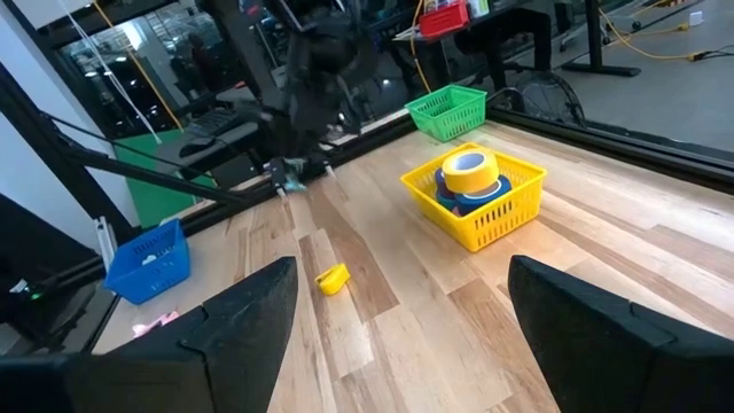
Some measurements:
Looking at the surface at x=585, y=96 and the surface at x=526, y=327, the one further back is the surface at x=585, y=96.
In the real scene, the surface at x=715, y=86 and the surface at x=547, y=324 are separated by 2.95 m, point to point.
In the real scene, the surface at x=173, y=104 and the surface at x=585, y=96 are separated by 3.32 m, point to point.
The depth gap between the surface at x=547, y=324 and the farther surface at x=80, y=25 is 2.80 m.
